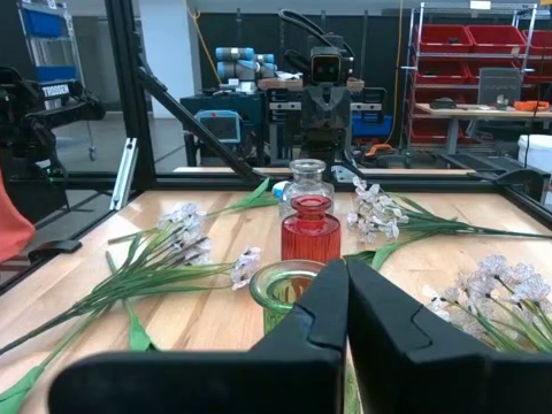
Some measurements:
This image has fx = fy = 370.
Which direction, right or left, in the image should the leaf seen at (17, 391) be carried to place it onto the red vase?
right
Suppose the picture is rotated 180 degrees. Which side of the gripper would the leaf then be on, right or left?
right
